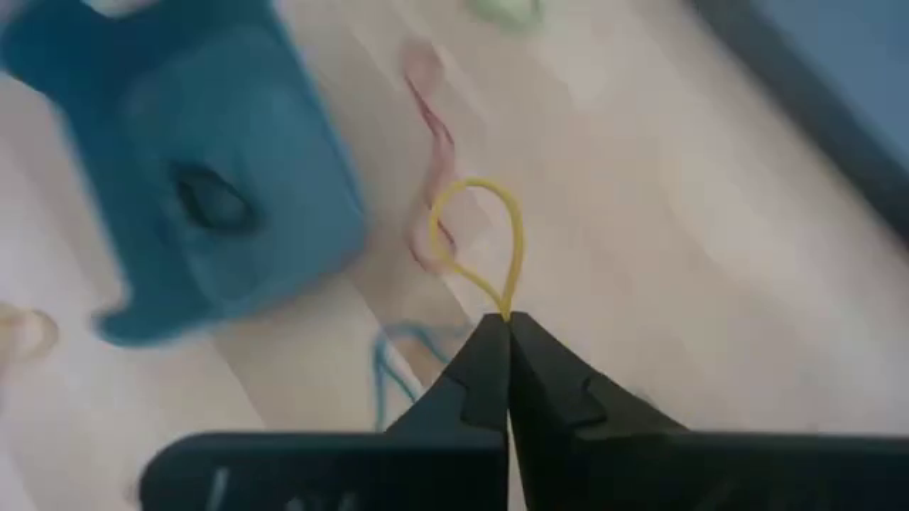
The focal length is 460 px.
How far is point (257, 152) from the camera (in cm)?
29.9
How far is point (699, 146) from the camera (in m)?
0.296
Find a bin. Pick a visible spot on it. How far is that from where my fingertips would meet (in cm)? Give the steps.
Where the fingertips would meet: pixel (498, 334), depth ≈ 10.9 cm
Bin: pixel (284, 156), depth ≈ 29.8 cm
Ahead = object depth - fingertip depth = 29.8 - 10.9 = 18.9 cm
Right of the fingertips ≈ -12.0 cm
Down from the fingertips ≈ -8.3 cm
Total distance = sqrt(ahead^2 + right^2 + down^2) = sqrt(18.9^2 + (-12.0)^2 + (-8.3)^2) = 23.9 cm
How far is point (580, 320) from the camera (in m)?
0.284
